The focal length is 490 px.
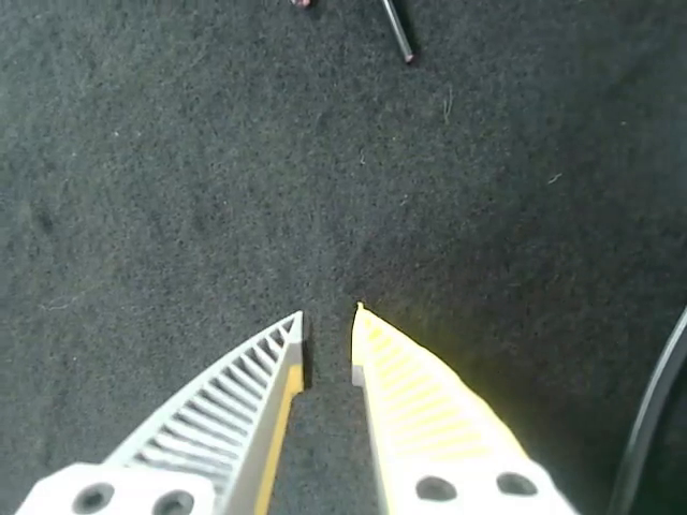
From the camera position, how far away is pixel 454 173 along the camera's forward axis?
13.2 centimetres

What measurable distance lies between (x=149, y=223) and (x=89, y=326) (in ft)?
0.138

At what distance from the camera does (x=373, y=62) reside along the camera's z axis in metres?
0.140

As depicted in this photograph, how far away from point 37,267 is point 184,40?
0.313ft

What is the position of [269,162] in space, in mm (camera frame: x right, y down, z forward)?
(-19, -27, 149)

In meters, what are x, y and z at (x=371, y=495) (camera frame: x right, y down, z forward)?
(0.011, 0.068, 0.136)

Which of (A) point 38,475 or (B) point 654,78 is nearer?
(B) point 654,78

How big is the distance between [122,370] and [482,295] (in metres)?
0.118

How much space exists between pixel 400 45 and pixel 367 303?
0.237 ft

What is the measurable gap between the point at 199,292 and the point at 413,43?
9.8cm

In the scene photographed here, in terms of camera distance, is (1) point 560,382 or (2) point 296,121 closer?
(1) point 560,382

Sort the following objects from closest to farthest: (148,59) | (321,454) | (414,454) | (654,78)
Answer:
1. (414,454)
2. (654,78)
3. (321,454)
4. (148,59)

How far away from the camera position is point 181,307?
15.7 cm

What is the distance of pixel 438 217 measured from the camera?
0.133 m

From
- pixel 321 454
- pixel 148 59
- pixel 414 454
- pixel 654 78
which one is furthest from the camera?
pixel 148 59

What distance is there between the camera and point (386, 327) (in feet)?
0.374

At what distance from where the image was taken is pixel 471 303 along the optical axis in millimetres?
129

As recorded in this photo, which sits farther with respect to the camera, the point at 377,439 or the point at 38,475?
the point at 38,475

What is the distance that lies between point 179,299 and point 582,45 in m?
0.135

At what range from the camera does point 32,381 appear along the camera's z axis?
6.88 inches

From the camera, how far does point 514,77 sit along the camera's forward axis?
12.8cm

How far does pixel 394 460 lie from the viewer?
7.7 centimetres

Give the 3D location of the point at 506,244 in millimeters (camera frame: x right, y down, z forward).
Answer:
(45, -2, 127)
